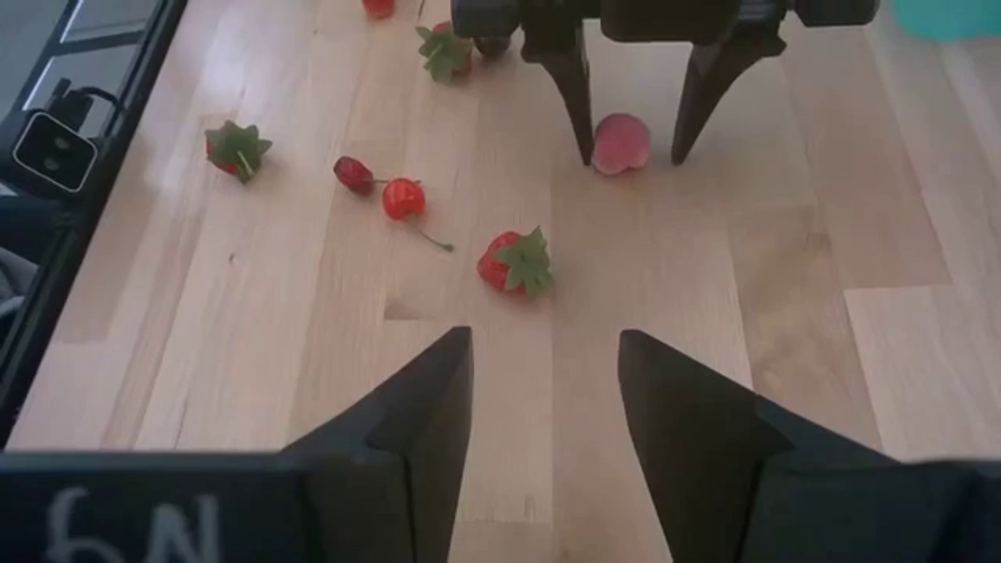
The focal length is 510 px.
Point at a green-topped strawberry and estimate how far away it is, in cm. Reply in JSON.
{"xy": [238, 147], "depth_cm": 33.0}
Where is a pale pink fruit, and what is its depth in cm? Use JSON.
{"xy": [623, 133], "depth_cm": 27.4}
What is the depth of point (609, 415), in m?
0.240
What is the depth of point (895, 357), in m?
0.226
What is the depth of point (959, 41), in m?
0.286
